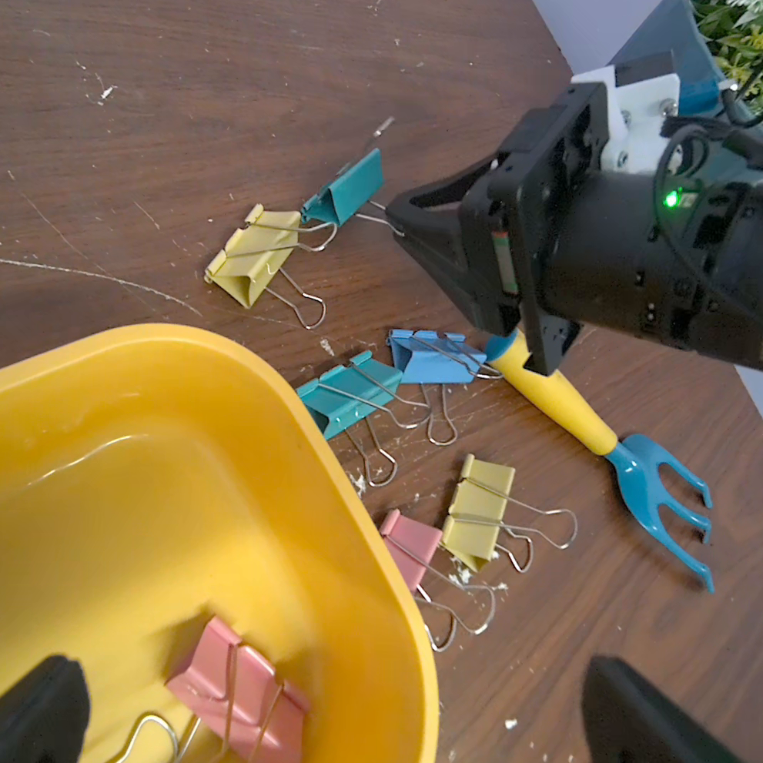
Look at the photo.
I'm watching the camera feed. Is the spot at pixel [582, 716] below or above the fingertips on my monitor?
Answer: In the picture, the spot at pixel [582, 716] is below the fingertips.
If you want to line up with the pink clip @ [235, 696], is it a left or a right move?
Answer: To grasp the pink clip @ [235, 696], the jaws have to slide left.
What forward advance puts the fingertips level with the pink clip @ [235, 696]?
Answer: Looking down the gripper's axis, the fingertips are behind the pink clip @ [235, 696] by 5.3 cm.
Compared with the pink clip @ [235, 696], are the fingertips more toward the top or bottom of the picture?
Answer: The fingertips are nearer the top of the picture than the pink clip @ [235, 696].
